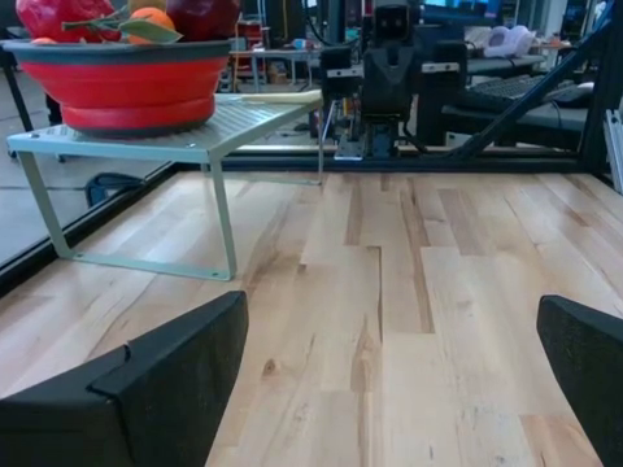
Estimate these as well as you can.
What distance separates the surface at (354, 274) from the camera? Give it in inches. It's roughly 18.8 in from the lens.
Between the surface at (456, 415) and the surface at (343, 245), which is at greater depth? The surface at (343, 245).
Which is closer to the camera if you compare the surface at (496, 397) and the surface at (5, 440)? Pretty sure it's the surface at (5, 440).
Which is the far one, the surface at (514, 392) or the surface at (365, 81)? The surface at (365, 81), by depth.
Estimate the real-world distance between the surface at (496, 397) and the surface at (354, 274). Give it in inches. Close to 8.0 in.
